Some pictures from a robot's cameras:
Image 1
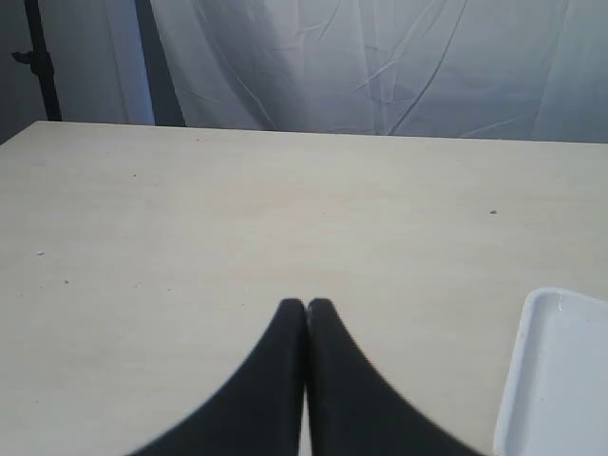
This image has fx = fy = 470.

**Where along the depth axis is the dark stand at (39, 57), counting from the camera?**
About 687 mm

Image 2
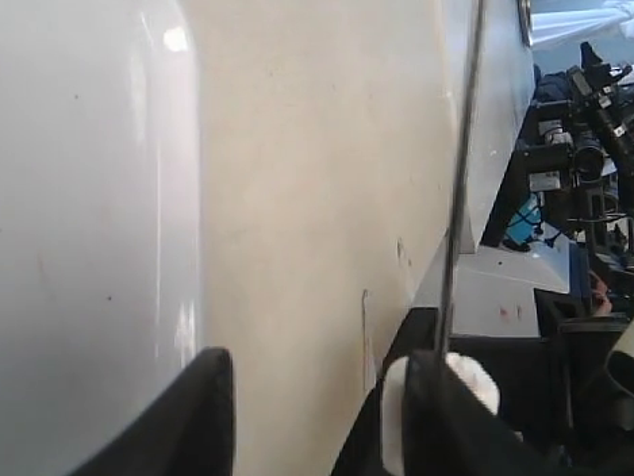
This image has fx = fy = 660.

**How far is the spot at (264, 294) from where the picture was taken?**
About 321 mm

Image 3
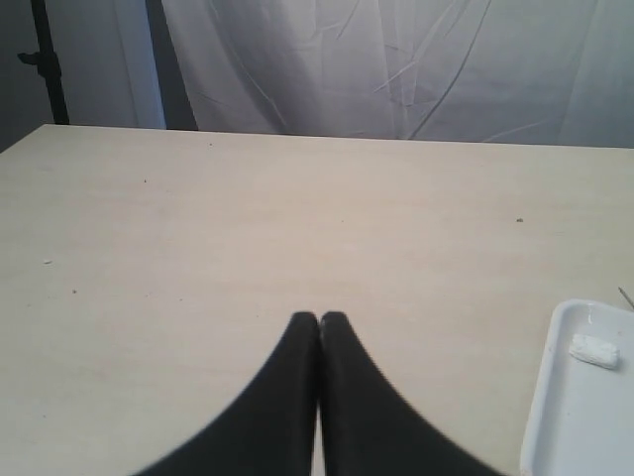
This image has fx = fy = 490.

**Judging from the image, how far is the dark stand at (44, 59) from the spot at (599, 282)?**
About 726 mm

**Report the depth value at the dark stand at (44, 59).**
About 686 mm

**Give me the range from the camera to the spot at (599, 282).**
About 414 mm

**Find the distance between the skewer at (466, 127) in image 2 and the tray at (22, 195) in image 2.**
About 757 mm

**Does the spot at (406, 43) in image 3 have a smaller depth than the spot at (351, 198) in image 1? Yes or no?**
No

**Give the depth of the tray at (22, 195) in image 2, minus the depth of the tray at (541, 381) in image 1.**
-126 mm

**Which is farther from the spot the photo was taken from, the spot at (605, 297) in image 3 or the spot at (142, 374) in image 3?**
The spot at (605, 297) in image 3

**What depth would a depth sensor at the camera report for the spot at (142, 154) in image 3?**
About 590 mm

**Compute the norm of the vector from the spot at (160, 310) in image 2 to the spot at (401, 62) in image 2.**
About 438 mm

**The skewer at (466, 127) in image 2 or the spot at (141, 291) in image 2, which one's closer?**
The spot at (141, 291) in image 2

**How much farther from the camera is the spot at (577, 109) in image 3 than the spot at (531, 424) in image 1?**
427 mm

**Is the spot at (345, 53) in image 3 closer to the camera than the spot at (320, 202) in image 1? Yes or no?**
No

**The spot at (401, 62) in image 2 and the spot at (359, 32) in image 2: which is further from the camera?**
The spot at (401, 62) in image 2

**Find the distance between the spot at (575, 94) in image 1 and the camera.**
About 704 mm

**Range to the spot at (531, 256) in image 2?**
About 1621 mm

